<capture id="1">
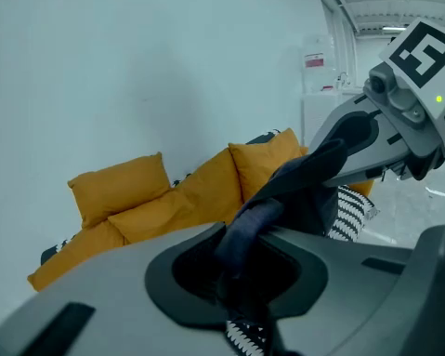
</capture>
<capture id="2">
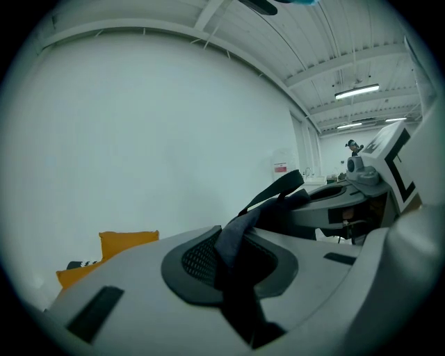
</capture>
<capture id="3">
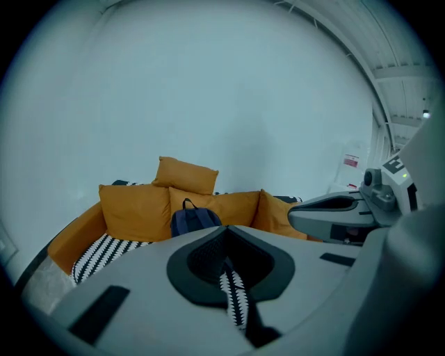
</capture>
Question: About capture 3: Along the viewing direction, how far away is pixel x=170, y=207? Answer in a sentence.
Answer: The distance between the camera and pixel x=170, y=207 comes out to 50.3 centimeters.

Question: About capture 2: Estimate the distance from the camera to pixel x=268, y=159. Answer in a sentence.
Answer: Looking through the camera, pixel x=268, y=159 is about 128.0 centimeters away.

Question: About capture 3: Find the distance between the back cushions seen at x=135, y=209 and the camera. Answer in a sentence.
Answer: The camera sees the back cushions seen at x=135, y=209 at a depth of 46.8 centimeters.

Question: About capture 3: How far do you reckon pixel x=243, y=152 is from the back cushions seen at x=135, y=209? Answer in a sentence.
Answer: The back cushions seen at x=135, y=209 lie at a distance from pixel x=243, y=152 of about 72.6 centimeters.

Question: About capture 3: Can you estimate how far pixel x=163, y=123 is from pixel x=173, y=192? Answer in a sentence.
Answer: Taking depth into account, pixel x=173, y=192 and pixel x=163, y=123 are 41.6 centimeters apart.

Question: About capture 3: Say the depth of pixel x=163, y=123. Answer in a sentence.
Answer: The camera is separated from pixel x=163, y=123 by 54.2 centimeters.

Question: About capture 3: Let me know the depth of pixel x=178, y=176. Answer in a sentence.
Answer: The distance from the camera to pixel x=178, y=176 is 53.2 centimeters.

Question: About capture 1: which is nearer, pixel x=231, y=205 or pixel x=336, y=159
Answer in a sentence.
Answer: In the depth comparison of pixel x=231, y=205 and pixel x=336, y=159, the closer one is pixel x=336, y=159.

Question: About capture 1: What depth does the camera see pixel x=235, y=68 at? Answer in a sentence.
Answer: From the lens, pixel x=235, y=68 is about 59.6 centimeters away.

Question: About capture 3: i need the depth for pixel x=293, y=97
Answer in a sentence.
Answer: The range from the camera to pixel x=293, y=97 is 56.8 centimeters.

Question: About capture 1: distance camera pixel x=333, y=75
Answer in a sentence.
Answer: Pixel x=333, y=75 has a depth from the camera of 76.6 centimeters.

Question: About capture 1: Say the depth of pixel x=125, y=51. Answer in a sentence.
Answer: The camera is separated from pixel x=125, y=51 by 32.8 centimeters.

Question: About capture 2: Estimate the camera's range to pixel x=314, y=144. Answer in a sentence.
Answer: The estimated depth of pixel x=314, y=144 from the camera is 331.4 centimeters.

